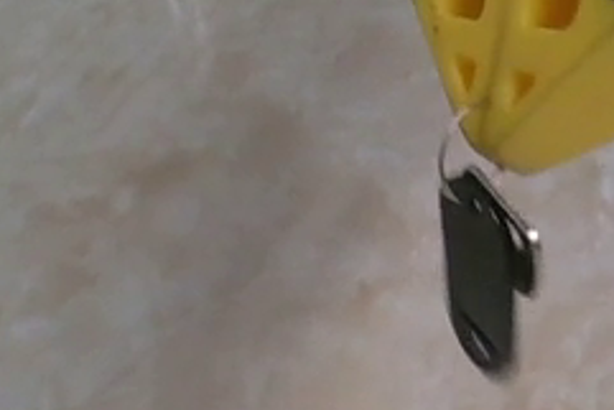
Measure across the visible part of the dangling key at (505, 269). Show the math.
True size ≈ 1.8 cm
Opposite edges: (448, 274), (537, 267)
Size in pixels = √((537 − 448)² + (274 − 267)²) = 89 px
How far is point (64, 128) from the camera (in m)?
0.505
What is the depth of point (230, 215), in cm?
44.8
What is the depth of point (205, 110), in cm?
50.1
